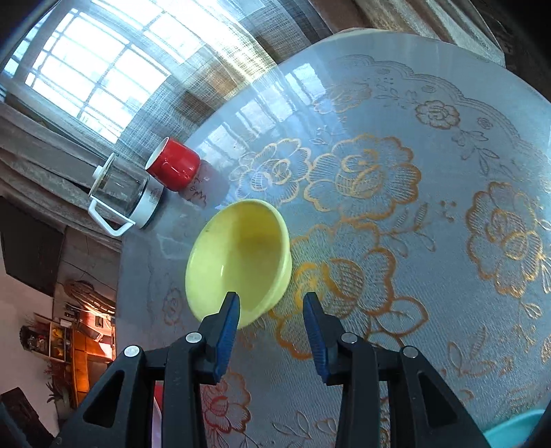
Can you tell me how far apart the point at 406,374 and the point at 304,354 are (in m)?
0.105

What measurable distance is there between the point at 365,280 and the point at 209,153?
14.72 inches

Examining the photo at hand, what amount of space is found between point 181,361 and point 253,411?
0.453 feet

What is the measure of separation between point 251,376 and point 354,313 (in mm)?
106

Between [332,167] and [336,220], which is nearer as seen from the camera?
[336,220]

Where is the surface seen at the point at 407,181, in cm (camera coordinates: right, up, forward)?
(11.6, 5.0, 14.8)

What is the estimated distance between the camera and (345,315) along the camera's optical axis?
141mm

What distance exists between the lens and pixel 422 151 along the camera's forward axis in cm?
14.6

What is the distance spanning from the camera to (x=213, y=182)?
32.3 cm

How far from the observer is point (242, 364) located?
17.1 cm

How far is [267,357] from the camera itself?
16.1 cm

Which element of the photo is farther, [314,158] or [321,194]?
[314,158]

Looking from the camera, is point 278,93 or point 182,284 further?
point 278,93

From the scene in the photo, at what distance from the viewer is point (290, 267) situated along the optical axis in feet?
0.562

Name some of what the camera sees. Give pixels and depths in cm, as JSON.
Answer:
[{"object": "yellow bowl", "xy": [238, 258], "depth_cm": 21.6}]

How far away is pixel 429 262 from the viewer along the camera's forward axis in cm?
11.8

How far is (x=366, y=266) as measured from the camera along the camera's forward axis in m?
0.146

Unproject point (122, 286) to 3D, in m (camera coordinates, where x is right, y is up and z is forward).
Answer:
(-0.367, -0.114, 0.422)
